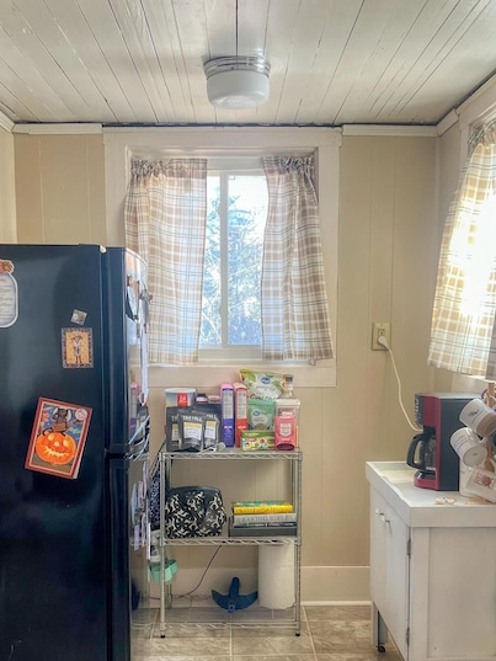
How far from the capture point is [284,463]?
3172mm

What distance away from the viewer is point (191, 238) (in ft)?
10.4

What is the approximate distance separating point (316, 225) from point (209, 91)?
89 centimetres

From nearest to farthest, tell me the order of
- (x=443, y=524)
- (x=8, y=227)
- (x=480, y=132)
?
(x=443, y=524)
(x=480, y=132)
(x=8, y=227)

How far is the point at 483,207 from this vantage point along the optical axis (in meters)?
2.57

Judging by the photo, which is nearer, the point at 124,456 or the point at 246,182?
the point at 124,456

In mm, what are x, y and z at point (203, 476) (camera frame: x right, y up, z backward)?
(-217, -721, -3168)

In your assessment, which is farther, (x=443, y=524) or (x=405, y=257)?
(x=405, y=257)

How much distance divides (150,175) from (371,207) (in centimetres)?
106

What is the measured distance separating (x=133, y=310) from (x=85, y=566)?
0.70 meters

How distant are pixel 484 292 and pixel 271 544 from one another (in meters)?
1.44

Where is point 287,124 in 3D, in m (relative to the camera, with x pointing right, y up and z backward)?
(0.19, 0.95, -3.19)

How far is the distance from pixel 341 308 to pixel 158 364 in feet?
3.05

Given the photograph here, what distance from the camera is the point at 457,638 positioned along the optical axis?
82.0 inches

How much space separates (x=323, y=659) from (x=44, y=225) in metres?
2.33

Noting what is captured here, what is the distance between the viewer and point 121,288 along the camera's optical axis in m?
1.72

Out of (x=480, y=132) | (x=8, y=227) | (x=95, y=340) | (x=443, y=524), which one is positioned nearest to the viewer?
(x=95, y=340)

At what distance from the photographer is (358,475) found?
320cm

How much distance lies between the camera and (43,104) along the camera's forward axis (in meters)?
2.90

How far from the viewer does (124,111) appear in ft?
9.86

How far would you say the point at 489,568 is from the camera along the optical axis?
209 centimetres

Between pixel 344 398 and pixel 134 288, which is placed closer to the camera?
pixel 134 288

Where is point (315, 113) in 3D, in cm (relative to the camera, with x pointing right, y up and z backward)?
(31, 96, -305)
